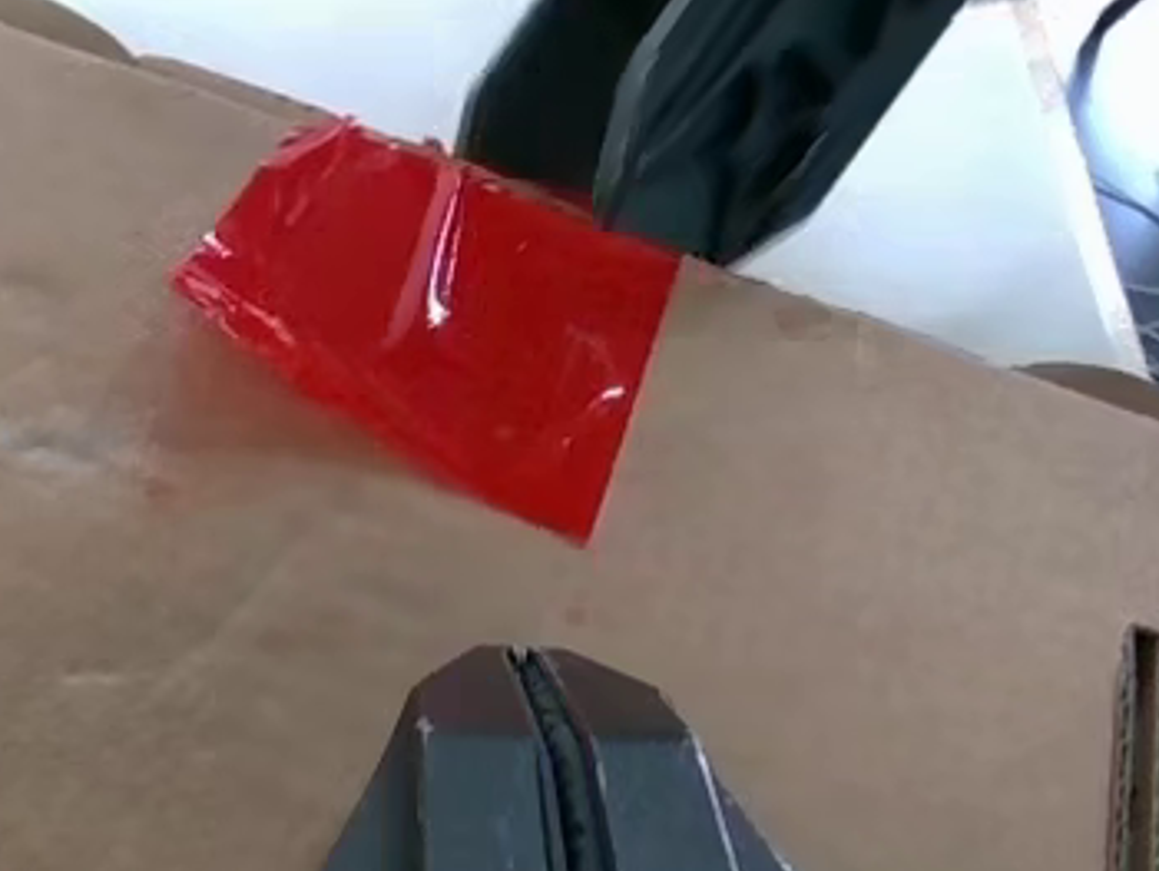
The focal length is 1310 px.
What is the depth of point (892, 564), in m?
0.124
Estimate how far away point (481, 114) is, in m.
0.142
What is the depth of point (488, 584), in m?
0.118
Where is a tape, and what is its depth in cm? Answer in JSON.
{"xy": [442, 326], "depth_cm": 11.8}
